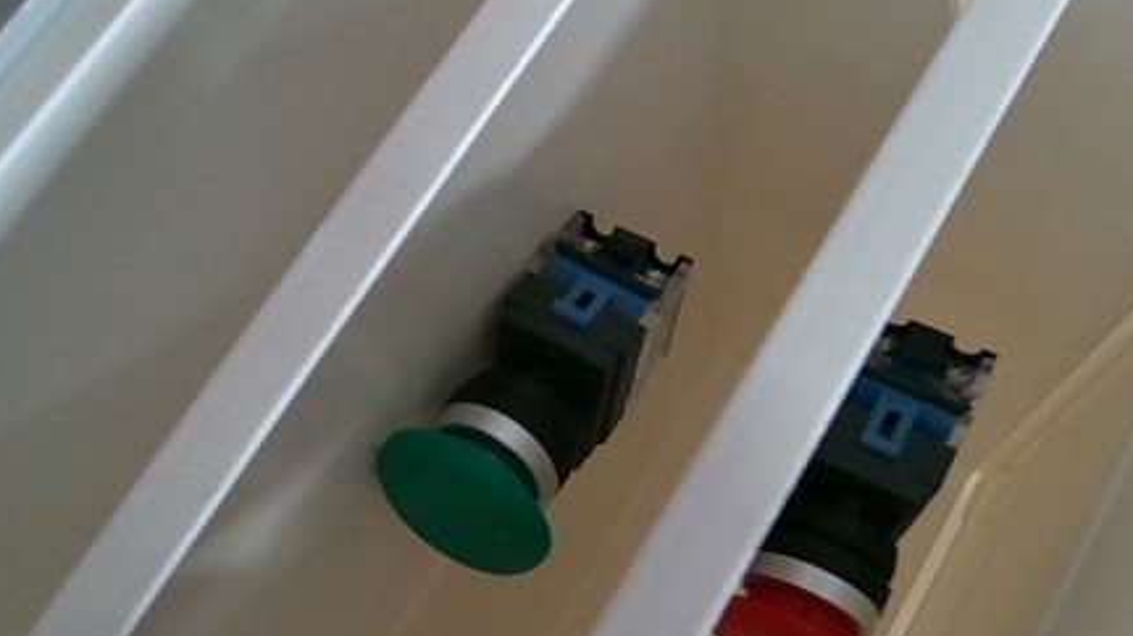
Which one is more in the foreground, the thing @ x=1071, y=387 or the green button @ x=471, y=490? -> The green button.
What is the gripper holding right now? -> Nothing that can be seen
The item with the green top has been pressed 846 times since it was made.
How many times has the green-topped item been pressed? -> It has been pressed 846 times.
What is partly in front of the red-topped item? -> A pale diagonal bar
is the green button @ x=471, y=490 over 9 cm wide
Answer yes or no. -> No.
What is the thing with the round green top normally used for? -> It is pressed by hand to operate a machine or an electrical circuit.
